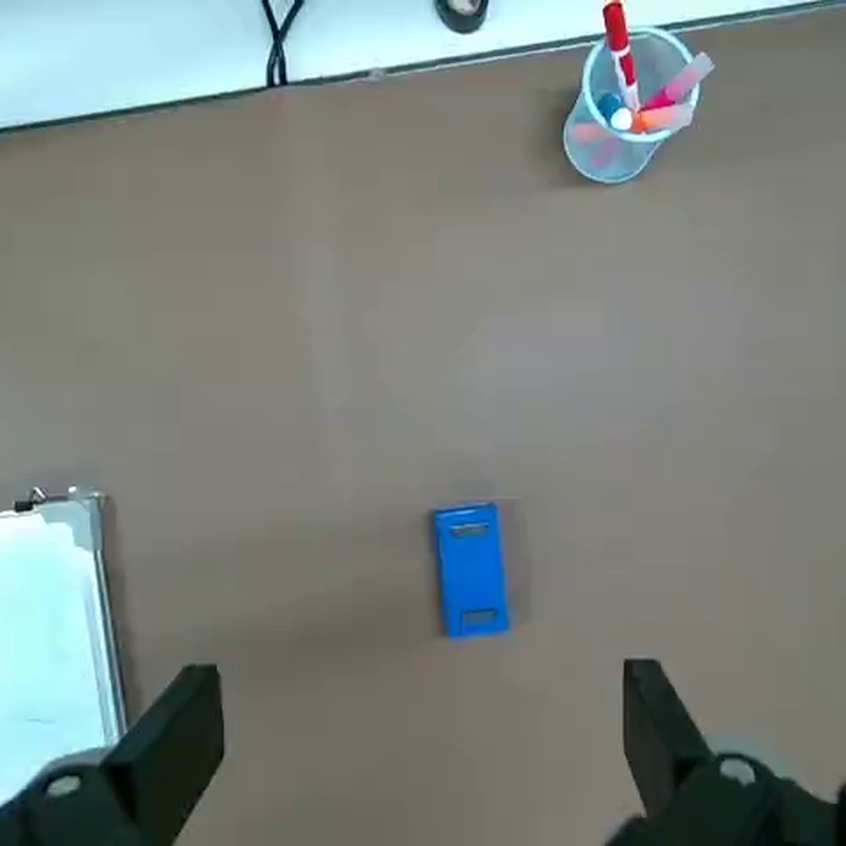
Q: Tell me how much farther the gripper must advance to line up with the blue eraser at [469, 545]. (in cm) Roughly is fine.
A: Approximately 41 cm.
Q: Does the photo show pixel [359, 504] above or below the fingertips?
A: Above.
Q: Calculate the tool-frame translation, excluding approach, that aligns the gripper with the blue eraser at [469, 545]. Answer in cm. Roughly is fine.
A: Right 1 cm, then down 9 cm.
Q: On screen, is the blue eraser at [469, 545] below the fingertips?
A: No.
